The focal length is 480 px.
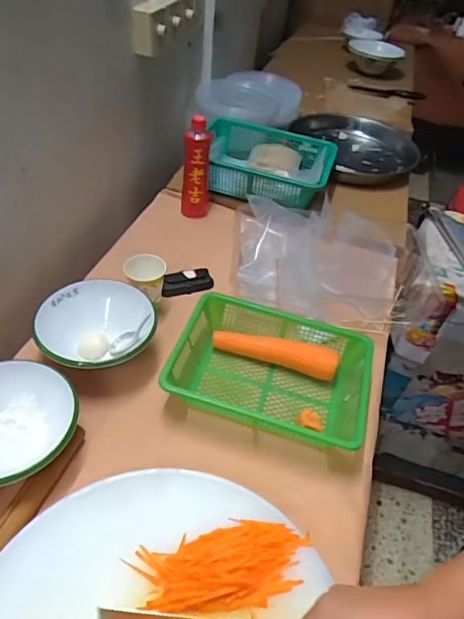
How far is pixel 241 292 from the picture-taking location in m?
0.870

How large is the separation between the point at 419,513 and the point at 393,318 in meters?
0.778

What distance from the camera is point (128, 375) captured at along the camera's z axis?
0.822 m

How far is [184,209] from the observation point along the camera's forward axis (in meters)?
1.090

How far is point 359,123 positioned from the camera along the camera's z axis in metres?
1.503

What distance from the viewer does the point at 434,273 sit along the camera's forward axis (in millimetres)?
997

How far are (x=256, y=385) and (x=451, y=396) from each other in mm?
572

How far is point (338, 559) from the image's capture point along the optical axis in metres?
0.630

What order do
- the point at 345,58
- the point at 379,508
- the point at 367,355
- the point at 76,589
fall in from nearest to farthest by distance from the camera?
the point at 76,589 < the point at 367,355 < the point at 379,508 < the point at 345,58

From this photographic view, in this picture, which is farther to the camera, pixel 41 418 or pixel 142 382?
pixel 142 382

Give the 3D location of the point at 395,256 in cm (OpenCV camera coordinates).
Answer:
(37.0, -12.0, 109.0)

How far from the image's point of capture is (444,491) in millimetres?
1368

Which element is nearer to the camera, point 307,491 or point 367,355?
point 307,491

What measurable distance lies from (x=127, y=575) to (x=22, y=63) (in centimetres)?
79.0

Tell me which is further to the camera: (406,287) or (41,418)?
(406,287)

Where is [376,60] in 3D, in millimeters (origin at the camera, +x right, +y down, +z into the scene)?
(598, -1032, 1992)

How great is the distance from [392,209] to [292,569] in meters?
1.105

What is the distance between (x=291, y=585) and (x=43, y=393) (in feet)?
1.345

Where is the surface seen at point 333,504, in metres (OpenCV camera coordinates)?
(0.143, 0.274, 0.676)

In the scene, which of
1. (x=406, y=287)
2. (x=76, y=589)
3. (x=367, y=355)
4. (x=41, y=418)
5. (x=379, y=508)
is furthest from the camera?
(x=379, y=508)

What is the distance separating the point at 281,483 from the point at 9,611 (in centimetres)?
36.2

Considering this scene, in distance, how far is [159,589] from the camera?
527 mm

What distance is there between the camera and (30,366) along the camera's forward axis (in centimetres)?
67.7
